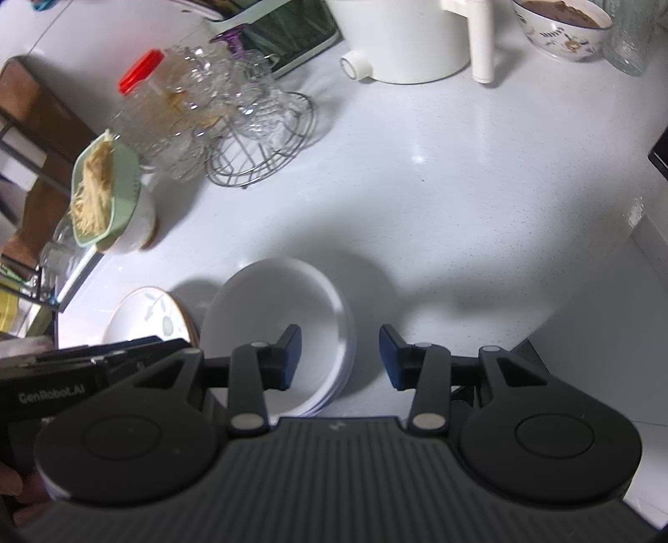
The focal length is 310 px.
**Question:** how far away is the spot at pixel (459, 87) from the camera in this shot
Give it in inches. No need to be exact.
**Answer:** ~12 inches

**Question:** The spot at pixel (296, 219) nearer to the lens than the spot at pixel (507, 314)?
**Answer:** no

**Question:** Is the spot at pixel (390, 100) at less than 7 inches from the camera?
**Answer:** no

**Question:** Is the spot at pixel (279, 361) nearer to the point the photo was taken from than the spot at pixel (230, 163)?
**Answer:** yes

